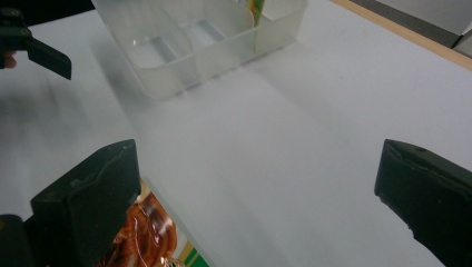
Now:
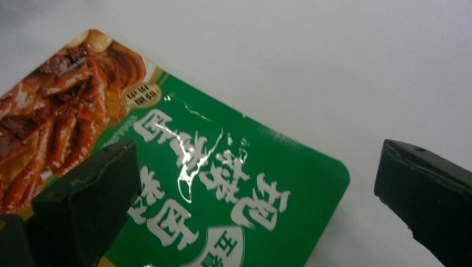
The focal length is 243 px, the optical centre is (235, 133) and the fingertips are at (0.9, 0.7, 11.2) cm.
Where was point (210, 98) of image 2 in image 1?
out of view
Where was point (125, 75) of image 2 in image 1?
[156, 245]
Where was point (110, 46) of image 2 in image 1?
[147, 198]
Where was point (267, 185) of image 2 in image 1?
out of view
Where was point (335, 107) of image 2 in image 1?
out of view
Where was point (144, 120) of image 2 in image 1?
out of view
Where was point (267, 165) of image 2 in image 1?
out of view
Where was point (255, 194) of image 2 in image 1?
out of view
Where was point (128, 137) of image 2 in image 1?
out of view
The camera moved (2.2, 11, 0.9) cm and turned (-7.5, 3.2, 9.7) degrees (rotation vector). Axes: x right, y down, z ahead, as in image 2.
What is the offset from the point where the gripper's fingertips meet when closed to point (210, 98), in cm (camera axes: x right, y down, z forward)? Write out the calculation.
Same point in image 1: out of view, so can't triangulate
Depth by eye ~ 15.9 cm
Right of the camera = (x - centre x) * depth / focal length = (210 - 235) * 15.9 / 243 = -1.6 cm
Down from the camera = (y - centre y) * depth / focal length = (98 - 133) * 15.9 / 243 = -2.3 cm
From the fingertips = (right, down, depth) - fingertips = (-1.6, -2.3, 15.9) - (0.9, 0.7, 11.2) = (-2.5, -3.0, 4.7) cm
Between the fingers? no
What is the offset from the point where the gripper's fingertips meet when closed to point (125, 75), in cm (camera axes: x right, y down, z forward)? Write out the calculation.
Same point in image 1: (156, 245)
Lens distortion: small
Without the rotation = (156, 245) rotated by (7.5, -3.2, -9.7) degrees = (162, 222)
Parallax in y = 222 - 75 = 147 px
Pixels from centre = 222 - 133 = 89 px
Depth = (focal length * move down - pixels from centre * move ahead) / parallax = (243 * 11 - 89 * 0.9) / 147 = (2673 - 80.1) / 147 = 2592.9 / 147 = 17.6 cm
Right of the camera = (x - centre x) * depth / focal length = (125 - 235) * 17.6 / 243 = -8.0 cm
Down from the camera = (y - centre y) * depth / focal length = (75 - 133) * 17.6 / 243 = -4.2 cm
From the fingertips = (right, down, depth) - fingertips = (-8.0, -4.2, 17.6) - (0.9, 0.7, 11.2) = (-8.9, -4.9, 6.4) cm
Between the fingers? no
